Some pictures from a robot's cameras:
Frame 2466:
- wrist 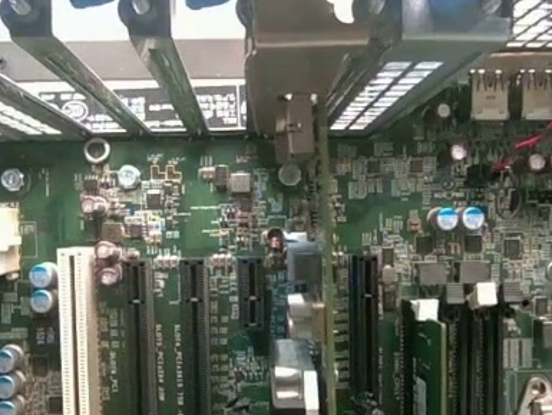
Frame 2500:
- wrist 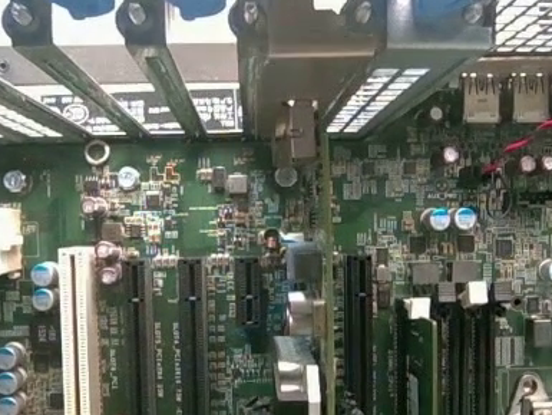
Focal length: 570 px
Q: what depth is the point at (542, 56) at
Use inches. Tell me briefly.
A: Depth: 7.2 inches.
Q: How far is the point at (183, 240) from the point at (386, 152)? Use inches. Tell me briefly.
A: approx 3.3 inches
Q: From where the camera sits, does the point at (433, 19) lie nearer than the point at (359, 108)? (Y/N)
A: Y
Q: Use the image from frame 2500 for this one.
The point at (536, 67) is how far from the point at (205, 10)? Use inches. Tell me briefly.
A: Around 5.3 inches, point to point.
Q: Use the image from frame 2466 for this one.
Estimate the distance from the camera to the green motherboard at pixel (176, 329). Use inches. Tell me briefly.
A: It's 8.1 inches away.
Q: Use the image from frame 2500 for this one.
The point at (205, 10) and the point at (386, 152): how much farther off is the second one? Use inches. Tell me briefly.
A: Just about 4.5 inches.
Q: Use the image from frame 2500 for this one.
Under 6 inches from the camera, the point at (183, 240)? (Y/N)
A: N
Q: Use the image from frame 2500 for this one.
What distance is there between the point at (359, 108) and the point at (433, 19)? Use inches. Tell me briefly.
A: Close to 2.2 inches.
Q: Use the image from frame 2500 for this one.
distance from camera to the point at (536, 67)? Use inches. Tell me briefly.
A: The point at (536, 67) sits about 7.5 inches away.
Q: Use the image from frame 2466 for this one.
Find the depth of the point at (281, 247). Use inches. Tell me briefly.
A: Depth: 8.1 inches.
